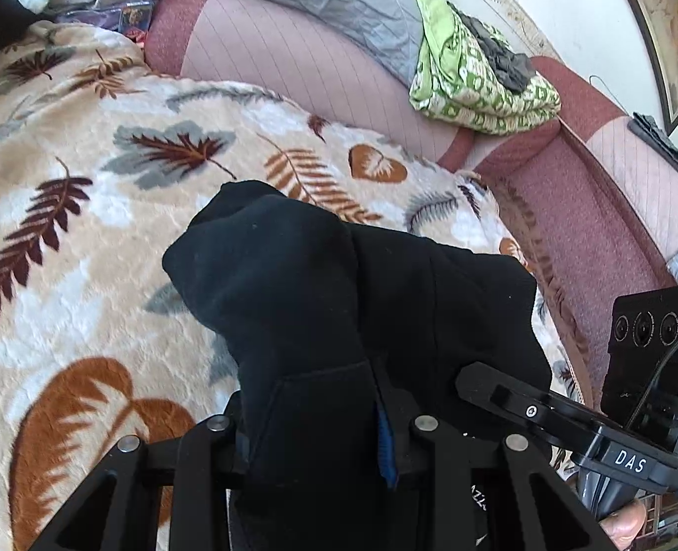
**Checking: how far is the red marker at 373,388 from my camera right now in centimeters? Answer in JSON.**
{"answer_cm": null}

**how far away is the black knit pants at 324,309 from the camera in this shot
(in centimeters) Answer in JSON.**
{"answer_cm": 8.8}

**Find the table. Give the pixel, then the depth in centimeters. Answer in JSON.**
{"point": null, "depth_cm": null}

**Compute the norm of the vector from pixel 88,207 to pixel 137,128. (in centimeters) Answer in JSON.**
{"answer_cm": 14.2}

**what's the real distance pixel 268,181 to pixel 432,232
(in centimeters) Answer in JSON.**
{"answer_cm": 26.4}

